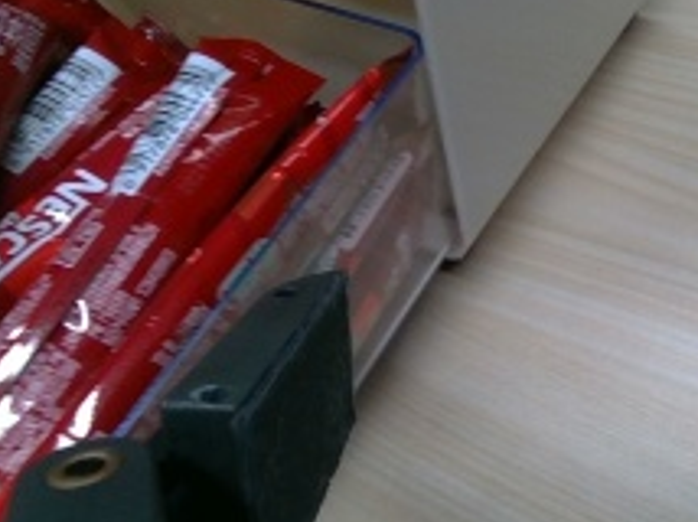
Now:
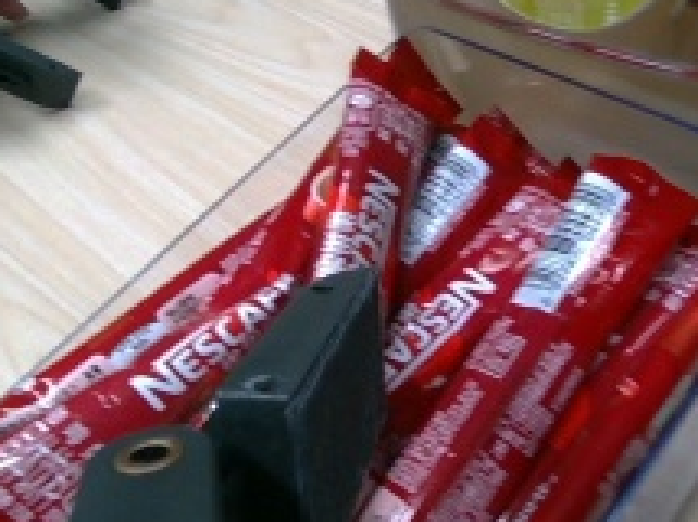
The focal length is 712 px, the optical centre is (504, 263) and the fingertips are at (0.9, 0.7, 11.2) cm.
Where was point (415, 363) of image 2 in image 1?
[5, 270]
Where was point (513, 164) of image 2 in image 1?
[155, 67]
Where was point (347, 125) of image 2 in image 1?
out of view
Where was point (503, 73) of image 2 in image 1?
out of view
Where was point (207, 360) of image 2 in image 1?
out of view
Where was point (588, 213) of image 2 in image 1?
[186, 94]
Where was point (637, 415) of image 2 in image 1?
[200, 282]
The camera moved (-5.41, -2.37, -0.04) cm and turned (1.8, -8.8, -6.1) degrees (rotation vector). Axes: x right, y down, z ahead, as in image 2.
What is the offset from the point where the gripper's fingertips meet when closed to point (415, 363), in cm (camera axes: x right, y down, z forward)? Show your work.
Match in image 1: (5, 270)
Lens distortion: small
With the camera's turn undone = (5, 270) rotated by (-1.8, 8.8, 6.1) degrees = (154, 248)
Disparity in x = 154 - 415 = -261 px
Pixels from centre = 154 - 504 = -350 px
Depth = (focal length · move right - pixels from centre · move ahead) / disparity = (712 · (-5.41) - (-350) · (-0.04)) / (-261) = (-3851.92 - 14) / (-261) = -3865.92 / (-261) = 14.8 cm
Right of the camera = (x - centre x) · depth / focal length = (415 - 504) · 14.8 / 712 = -1.9 cm
Down from the camera = (y - centre y) · depth / focal length = (363 - 263) · 14.8 / 712 = 2.1 cm
Offset = (right, down, depth) - fingertips = (-1.9, 2.1, 14.8) - (0.9, 0.7, 11.2) = (-2.8, 1.4, 3.6) cm
Would closing now pinch that exact spot? no
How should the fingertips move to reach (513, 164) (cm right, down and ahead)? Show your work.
Match in image 1: (155, 67)
Lens distortion: small
With the camera's turn undone = (155, 67) rotated by (-1.8, 8.8, 6.1) degrees = (304, 73)
Disparity in x = 304 - 513 = -209 px
Pixels from centre = 304 - 504 = -200 px
Depth = (focal length · move right - pixels from centre · move ahead) / disparity = (712 · (-5.41) - (-200) · (-0.04)) / (-209) = (-3851.92 - 8) / (-209) = -3859.92 / (-209) = 18.5 cm
Right of the camera = (x - centre x) · depth / focal length = (513 - 504) · 18.5 / 712 = 0.2 cm
Down from the camera = (y - centre y) · depth / focal length = (164 - 263) · 18.5 / 712 = -2.6 cm
Offset = (right, down, depth) - fingertips = (0.2, -2.6, 18.5) - (0.9, 0.7, 11.2) = (-0.7, -3.3, 7.3) cm
Would closing now pinch that exact spot? no
